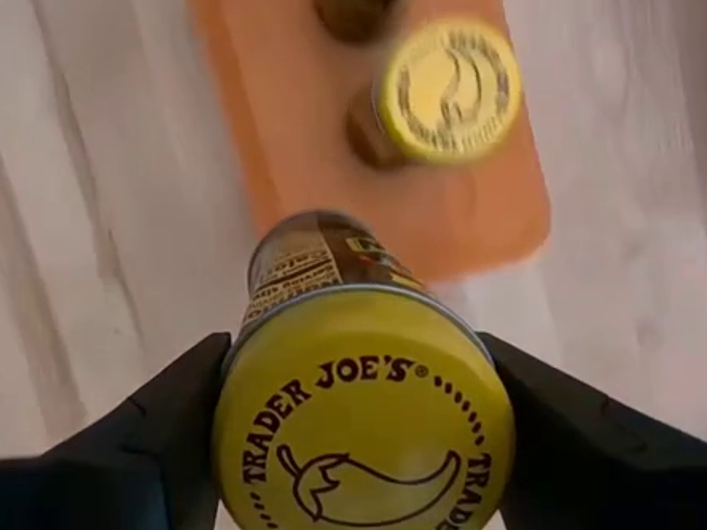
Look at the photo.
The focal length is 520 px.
Q1. What is the depth value of the point at (628, 185)?
Options: 31 cm | 56 cm
A1. 31 cm

Q2. What's the z-distance of the point at (440, 191) from the camera?
Options: 44 cm | 30 cm | 13 cm | 20 cm
A2. 30 cm

Q3. What's the camera's distance to the point at (179, 328)?
Options: 29 cm | 117 cm | 233 cm | 58 cm
A3. 29 cm

